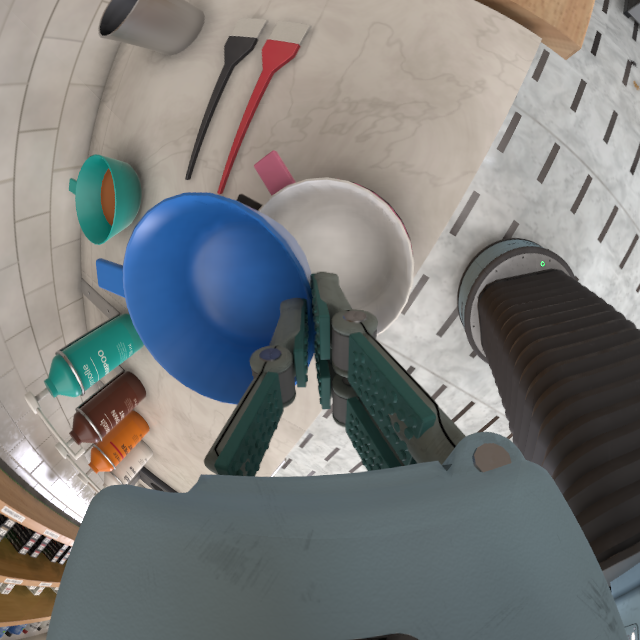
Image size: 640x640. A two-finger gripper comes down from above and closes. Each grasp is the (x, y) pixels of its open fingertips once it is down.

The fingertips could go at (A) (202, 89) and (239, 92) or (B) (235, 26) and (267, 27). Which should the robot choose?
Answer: A

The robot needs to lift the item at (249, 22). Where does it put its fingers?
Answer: [[207, 95], [228, 96]]

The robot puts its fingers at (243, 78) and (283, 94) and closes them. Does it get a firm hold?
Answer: Yes

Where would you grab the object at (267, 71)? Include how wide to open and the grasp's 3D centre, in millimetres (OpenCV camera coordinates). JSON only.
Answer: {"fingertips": [[243, 101], [267, 106]], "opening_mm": 32, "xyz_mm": [-68, -228, 226]}

